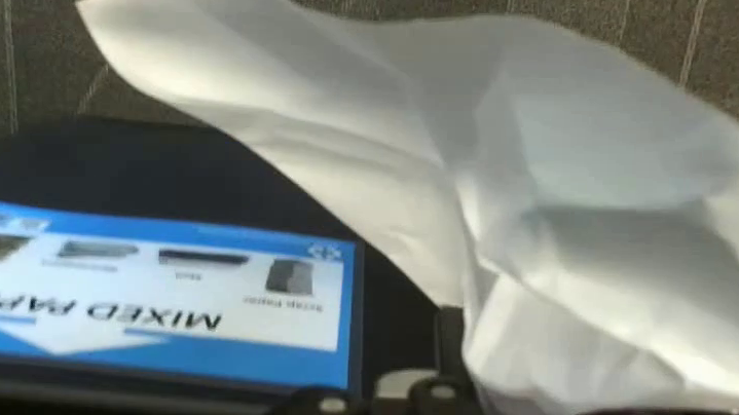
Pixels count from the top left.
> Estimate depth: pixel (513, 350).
approx. 0.125 m
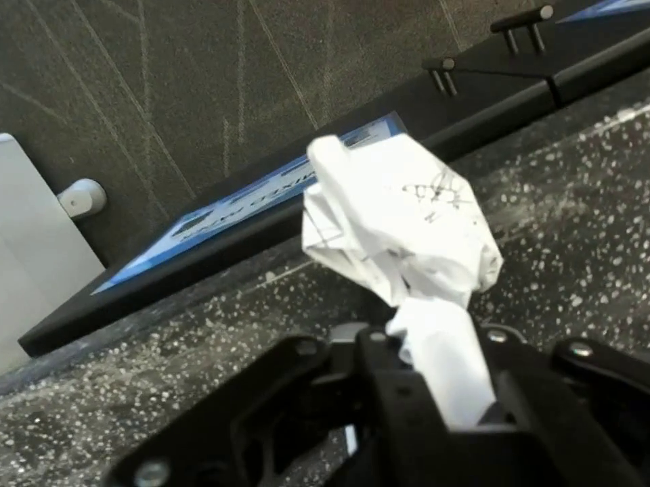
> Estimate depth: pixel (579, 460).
approx. 0.076 m
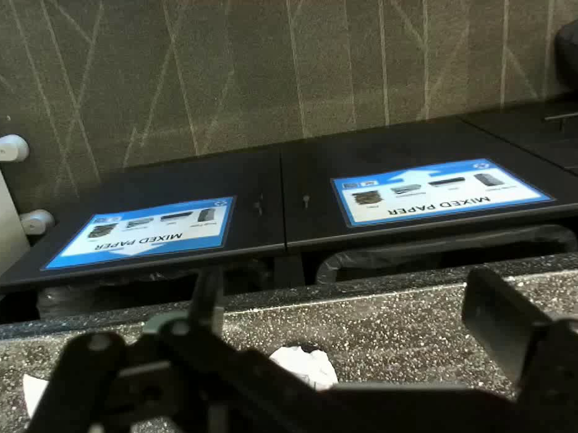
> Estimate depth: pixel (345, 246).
approx. 0.653 m
